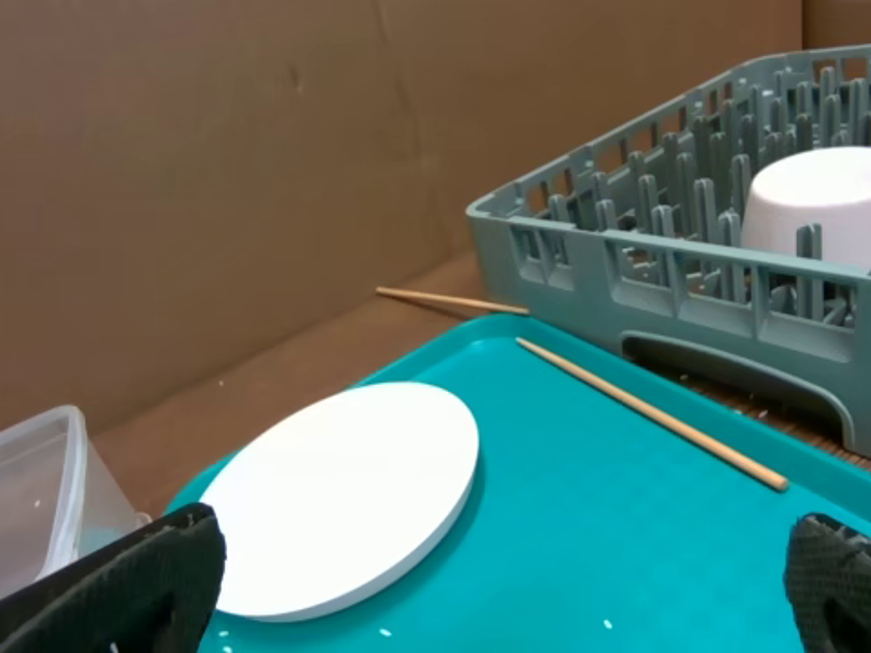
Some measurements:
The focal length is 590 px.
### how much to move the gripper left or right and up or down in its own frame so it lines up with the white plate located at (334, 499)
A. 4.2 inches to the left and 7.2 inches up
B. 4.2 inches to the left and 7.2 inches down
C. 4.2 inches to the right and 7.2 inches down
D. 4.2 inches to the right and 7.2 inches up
B. 4.2 inches to the left and 7.2 inches down

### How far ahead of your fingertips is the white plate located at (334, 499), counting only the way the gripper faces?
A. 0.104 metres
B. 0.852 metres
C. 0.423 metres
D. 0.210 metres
D. 0.210 metres

